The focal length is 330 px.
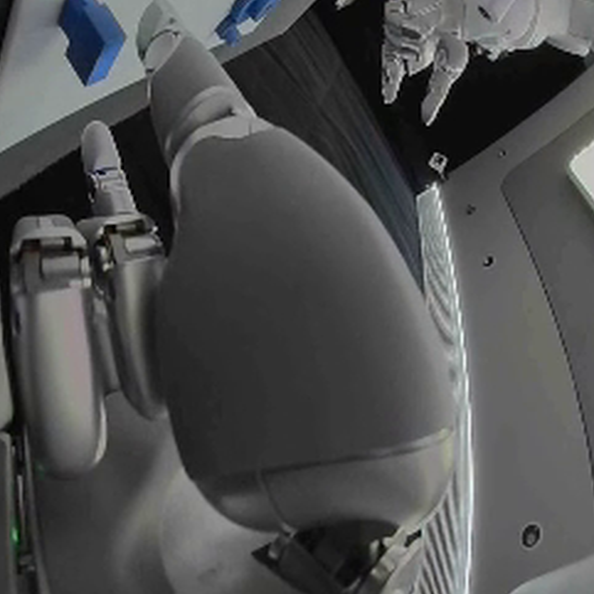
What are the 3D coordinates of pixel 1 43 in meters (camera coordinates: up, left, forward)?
(0.073, 0.109, 0.073)

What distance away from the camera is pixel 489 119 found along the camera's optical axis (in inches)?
107.80

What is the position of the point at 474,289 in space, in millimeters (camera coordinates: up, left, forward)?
(-18, -1165, 2120)

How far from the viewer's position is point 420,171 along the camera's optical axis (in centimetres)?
323.8

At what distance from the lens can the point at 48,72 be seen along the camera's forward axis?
106 mm

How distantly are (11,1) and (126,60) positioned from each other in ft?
0.37

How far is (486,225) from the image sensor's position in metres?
2.36

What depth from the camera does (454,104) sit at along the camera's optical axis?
2.75m

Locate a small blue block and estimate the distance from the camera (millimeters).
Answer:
[92, 35], 84 millimeters

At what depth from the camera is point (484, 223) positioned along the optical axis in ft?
7.85

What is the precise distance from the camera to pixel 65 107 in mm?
149

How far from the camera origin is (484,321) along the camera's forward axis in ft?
6.32
